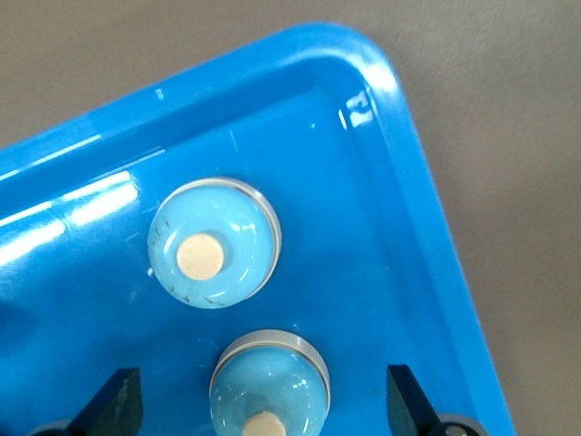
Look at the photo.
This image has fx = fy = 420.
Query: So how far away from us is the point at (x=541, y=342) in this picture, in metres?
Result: 0.224
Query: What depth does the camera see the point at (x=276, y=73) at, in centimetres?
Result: 17.9
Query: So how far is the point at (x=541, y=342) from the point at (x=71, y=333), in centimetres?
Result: 25.9
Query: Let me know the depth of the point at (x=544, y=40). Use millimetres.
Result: 201
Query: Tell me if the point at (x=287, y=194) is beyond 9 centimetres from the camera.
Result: Yes.
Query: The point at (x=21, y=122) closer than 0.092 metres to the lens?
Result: No.
